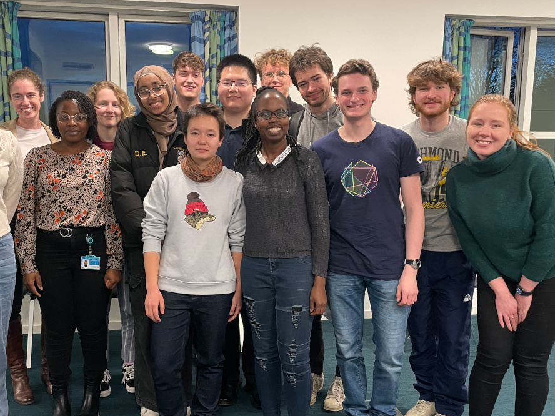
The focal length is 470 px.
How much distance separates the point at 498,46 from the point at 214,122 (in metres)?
3.67

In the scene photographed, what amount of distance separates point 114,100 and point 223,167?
1145mm

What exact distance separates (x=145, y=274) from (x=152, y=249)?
0.53 feet

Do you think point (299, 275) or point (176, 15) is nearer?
point (299, 275)

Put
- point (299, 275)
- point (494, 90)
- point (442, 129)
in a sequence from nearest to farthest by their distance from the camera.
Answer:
1. point (299, 275)
2. point (442, 129)
3. point (494, 90)

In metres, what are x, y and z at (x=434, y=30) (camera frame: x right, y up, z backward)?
(1.31, 1.49, -4.10)

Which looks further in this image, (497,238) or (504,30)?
(504,30)

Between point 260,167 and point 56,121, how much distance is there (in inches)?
40.2

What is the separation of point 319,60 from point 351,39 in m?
1.84

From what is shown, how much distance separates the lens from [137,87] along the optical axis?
223cm

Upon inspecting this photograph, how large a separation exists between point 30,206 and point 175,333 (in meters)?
0.92

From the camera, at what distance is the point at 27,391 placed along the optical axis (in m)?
2.57

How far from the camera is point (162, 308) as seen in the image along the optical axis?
6.42 feet

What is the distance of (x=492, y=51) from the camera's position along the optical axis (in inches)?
180

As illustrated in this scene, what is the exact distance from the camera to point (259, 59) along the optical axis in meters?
2.95

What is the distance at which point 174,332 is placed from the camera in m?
2.00

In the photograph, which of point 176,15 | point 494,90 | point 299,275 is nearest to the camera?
point 299,275

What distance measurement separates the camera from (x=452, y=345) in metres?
2.23

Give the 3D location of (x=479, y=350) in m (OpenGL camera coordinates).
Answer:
(0.84, -0.59, -2.01)

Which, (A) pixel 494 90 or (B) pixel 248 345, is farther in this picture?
(A) pixel 494 90

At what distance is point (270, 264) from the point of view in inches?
74.4

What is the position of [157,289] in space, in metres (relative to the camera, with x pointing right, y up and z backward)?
(-0.50, -0.34, -1.96)

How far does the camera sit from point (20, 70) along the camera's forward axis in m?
2.67
